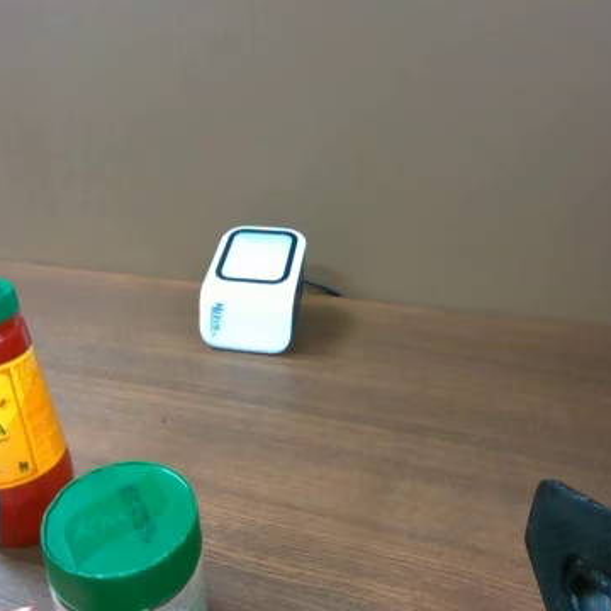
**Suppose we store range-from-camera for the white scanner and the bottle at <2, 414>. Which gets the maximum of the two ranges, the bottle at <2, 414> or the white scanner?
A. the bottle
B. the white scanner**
B.

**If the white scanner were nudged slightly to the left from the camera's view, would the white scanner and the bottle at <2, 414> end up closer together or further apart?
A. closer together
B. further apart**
A.

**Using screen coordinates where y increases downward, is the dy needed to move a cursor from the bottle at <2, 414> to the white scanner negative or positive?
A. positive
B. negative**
B.

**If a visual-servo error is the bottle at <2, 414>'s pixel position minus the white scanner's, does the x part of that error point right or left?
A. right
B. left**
B.

